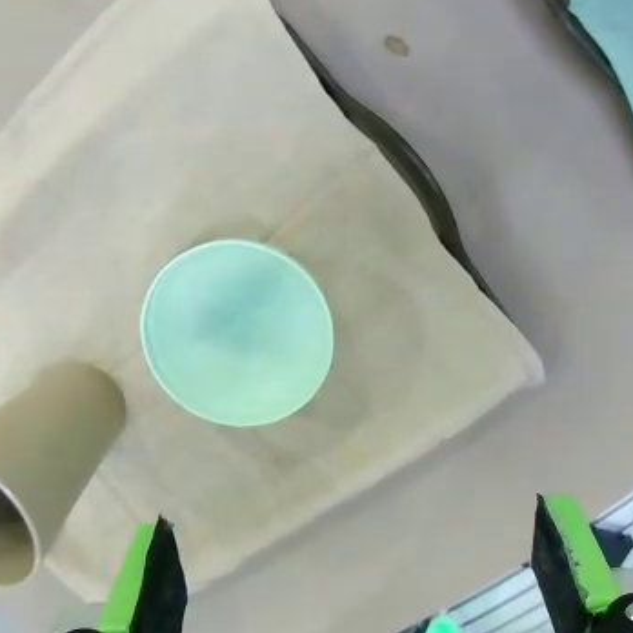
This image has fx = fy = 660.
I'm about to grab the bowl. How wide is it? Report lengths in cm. roughly 11.5 centimetres
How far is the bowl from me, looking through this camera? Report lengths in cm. Somewhere near 38.1 centimetres.
